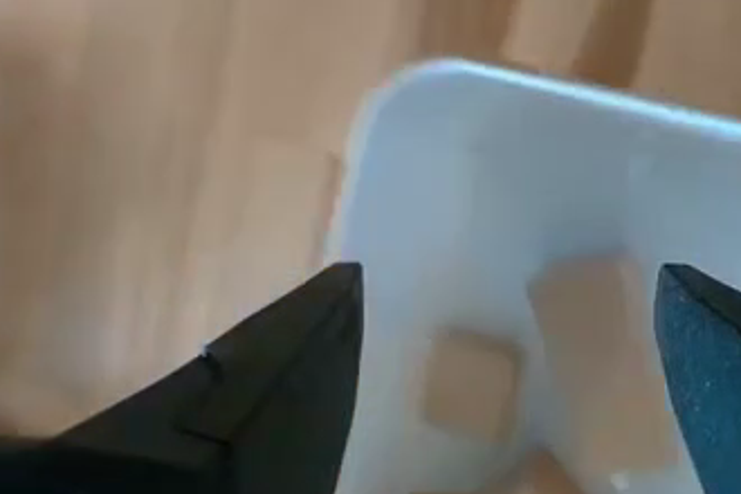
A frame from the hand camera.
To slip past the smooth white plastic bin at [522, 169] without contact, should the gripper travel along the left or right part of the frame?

Left.

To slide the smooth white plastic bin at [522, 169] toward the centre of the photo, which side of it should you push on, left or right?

Right.

